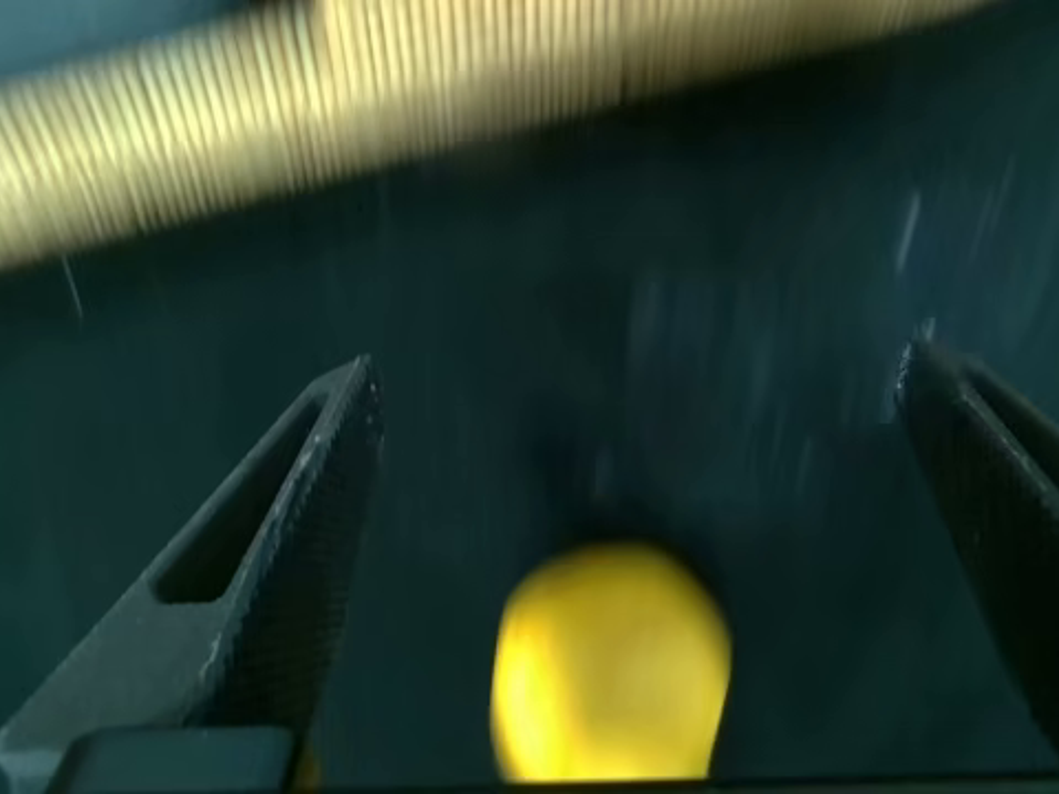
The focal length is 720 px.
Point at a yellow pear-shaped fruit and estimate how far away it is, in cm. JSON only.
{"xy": [612, 662], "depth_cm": 18.0}
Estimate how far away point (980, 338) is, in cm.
22.1
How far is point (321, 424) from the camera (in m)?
0.10
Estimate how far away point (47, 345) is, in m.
0.21
